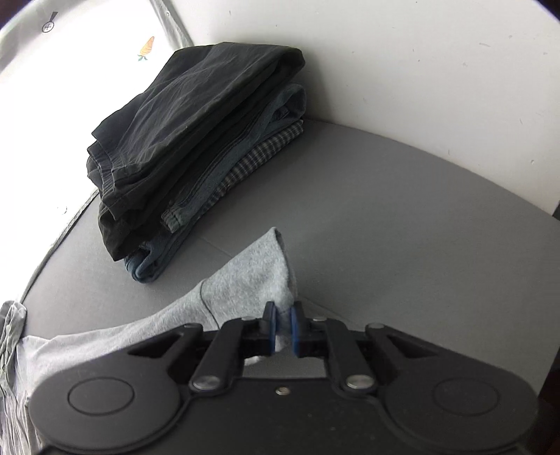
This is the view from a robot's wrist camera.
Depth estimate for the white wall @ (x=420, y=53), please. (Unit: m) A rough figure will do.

Its depth is about 0.17 m.

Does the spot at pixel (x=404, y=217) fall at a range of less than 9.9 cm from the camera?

No

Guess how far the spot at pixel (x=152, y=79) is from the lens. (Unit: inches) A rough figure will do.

About 19 in from the camera.

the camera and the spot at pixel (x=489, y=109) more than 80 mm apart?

Yes

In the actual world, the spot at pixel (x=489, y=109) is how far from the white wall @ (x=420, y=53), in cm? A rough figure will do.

Roughly 8 cm in a straight line.

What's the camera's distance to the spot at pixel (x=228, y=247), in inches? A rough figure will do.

Estimated at 11 in.

